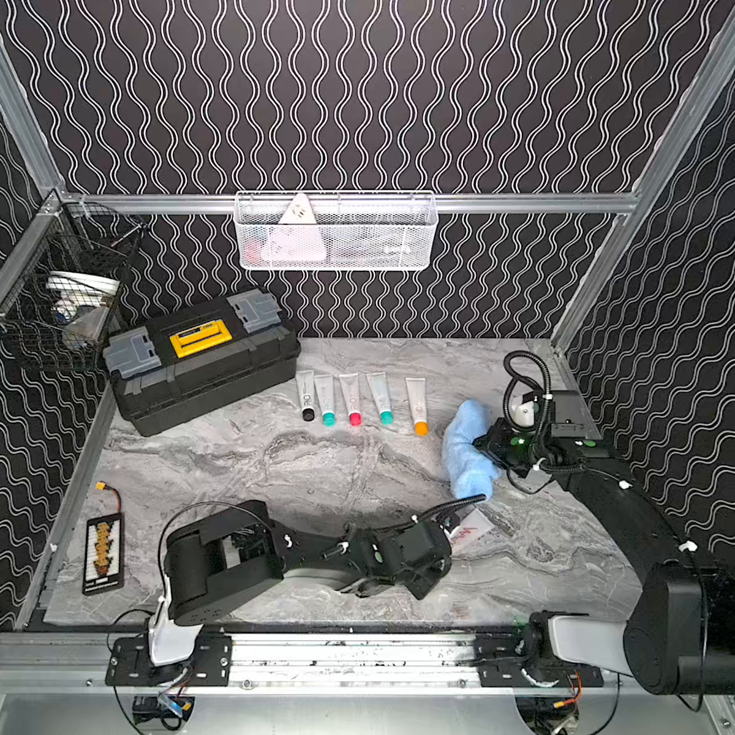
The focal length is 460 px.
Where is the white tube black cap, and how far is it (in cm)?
(306, 378), 113.4 cm
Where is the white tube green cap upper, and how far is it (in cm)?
(324, 384), 112.0 cm
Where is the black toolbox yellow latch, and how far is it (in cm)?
(212, 357), 97.1 cm
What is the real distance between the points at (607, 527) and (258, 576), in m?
0.411
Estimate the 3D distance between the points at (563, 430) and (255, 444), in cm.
62.7
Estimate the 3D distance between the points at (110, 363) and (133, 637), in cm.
51.9
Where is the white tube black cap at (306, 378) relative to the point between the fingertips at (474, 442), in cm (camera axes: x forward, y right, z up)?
25.3, -33.0, 13.0
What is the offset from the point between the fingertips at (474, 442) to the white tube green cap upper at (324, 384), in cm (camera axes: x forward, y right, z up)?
23.9, -28.5, 11.3
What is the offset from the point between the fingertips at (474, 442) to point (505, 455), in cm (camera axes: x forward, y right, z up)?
-11.0, 1.4, -0.9
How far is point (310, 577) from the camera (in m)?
0.544
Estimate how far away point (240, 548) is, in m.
0.526
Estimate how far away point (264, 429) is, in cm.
105.5
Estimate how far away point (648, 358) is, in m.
0.915
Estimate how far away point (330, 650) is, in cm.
77.7
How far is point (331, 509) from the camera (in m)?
0.930
